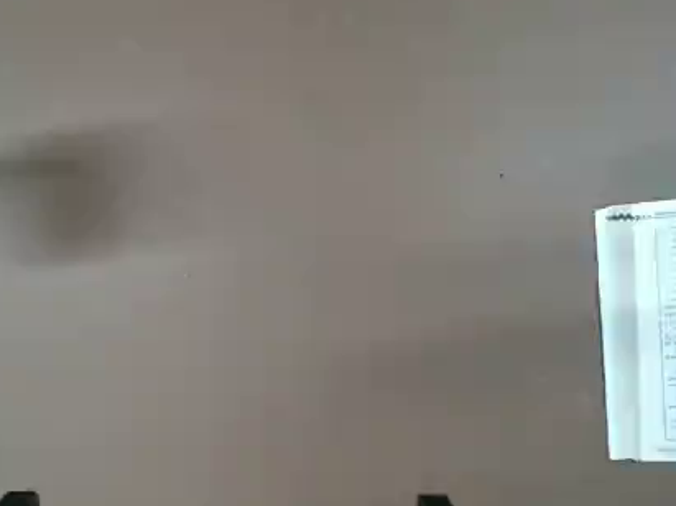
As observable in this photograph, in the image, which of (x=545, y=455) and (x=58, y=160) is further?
(x=545, y=455)

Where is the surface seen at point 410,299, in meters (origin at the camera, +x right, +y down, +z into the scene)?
(0.066, 0.044, 0.603)

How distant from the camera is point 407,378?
0.604 meters

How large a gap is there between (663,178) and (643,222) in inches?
2.03

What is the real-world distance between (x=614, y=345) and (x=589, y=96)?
0.231m

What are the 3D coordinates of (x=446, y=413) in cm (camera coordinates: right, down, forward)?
(10.1, 15.2, 60.8)

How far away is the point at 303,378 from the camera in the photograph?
593mm

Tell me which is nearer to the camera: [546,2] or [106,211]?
[106,211]

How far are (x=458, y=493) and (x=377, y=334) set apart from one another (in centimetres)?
17.3

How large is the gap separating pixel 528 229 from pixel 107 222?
38.9 centimetres

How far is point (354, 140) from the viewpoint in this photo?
1.955 ft

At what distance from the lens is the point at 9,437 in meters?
0.563

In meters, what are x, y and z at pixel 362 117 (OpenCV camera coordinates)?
(0.021, -0.123, 0.596)

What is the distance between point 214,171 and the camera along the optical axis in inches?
22.93

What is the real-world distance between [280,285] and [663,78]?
15.62 inches

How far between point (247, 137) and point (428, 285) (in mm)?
215

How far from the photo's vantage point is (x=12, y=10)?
56.1 cm

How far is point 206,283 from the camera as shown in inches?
22.94

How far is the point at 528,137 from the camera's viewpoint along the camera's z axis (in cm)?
61.3

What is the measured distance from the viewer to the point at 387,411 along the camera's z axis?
0.602 metres
